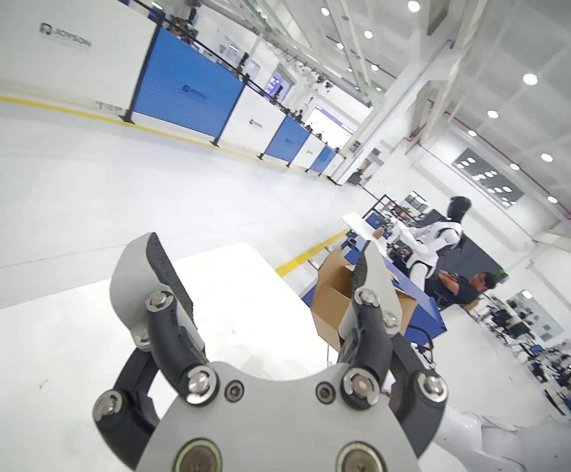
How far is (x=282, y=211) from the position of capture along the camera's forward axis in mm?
3206

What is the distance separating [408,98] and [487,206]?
4.141 m

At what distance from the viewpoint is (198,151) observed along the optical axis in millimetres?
3005

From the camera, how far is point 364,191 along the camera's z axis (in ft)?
28.027

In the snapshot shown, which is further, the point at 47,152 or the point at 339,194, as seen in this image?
the point at 339,194

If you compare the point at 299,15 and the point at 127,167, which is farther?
the point at 299,15

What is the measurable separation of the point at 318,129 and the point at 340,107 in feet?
3.142

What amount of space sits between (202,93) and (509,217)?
8713 mm

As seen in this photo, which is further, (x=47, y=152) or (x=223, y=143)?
(x=223, y=143)

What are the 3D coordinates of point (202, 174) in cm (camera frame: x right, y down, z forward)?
(-99.9, -74.5, 256.0)

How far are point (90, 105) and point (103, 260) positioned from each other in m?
2.063

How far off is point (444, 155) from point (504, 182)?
6.391 feet

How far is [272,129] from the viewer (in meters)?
4.364

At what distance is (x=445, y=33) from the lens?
5477 mm

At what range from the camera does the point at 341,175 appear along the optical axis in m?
7.454

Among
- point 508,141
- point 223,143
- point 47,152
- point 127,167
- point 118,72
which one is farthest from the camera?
point 508,141

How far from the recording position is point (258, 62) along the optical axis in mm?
6322

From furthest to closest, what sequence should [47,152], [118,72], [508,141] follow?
1. [508,141]
2. [118,72]
3. [47,152]

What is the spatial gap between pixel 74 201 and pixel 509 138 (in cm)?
1029.6

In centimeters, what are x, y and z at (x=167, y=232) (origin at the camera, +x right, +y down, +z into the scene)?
(-86.6, -2.9, 154.3)

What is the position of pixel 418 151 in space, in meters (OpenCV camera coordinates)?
(4.677, -2.971, 7.623)

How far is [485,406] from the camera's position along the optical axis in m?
2.494

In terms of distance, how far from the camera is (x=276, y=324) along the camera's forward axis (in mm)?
586
